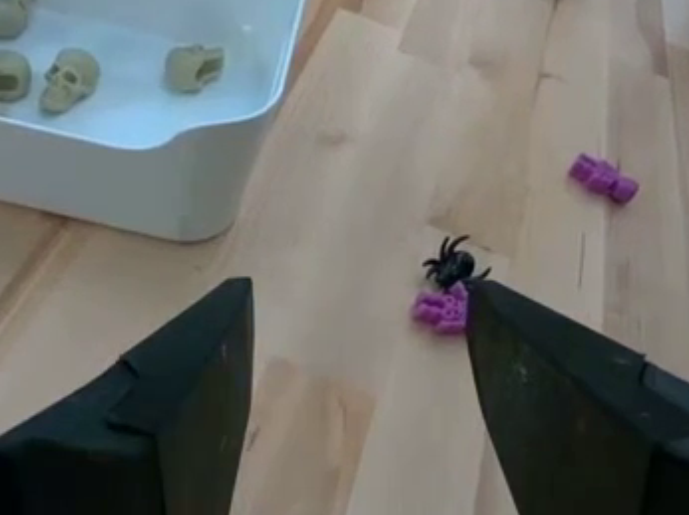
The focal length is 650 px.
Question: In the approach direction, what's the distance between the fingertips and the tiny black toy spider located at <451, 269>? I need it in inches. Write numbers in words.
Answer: Six inches.

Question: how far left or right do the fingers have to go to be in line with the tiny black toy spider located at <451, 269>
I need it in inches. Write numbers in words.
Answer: Two inches right.

